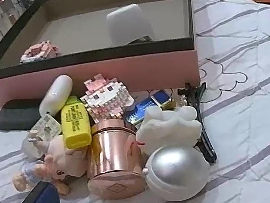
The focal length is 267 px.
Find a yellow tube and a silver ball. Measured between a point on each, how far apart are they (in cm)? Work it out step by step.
Yellow tube: pixel (75, 121), depth ≈ 21.4 cm
Silver ball: pixel (176, 172), depth ≈ 18.2 cm
Offset across the image ≈ 9.0 cm
Depth offset = 21.4 − 18.2 = 3.2 cm
Distance = √(offset across the image² + depth offset²) = √(9.0² + 3.2²) = 9.6 cm
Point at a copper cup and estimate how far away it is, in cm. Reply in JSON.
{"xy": [114, 162], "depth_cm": 19.3}
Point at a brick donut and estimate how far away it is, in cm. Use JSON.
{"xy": [41, 52], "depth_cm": 34.1}
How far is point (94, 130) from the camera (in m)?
0.214
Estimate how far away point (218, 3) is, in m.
0.396
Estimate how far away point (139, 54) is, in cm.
26.1
